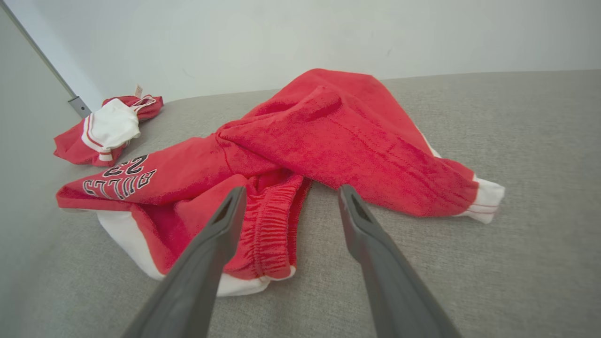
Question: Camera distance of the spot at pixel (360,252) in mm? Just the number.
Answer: 83

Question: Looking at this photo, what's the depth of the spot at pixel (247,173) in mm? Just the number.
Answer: 186

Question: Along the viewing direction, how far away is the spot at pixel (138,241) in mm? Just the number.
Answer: 182

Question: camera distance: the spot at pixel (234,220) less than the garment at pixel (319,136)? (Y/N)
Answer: Y.

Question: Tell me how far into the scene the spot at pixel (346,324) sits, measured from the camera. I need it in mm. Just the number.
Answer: 126

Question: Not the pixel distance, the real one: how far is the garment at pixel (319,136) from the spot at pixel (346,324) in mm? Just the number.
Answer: 125

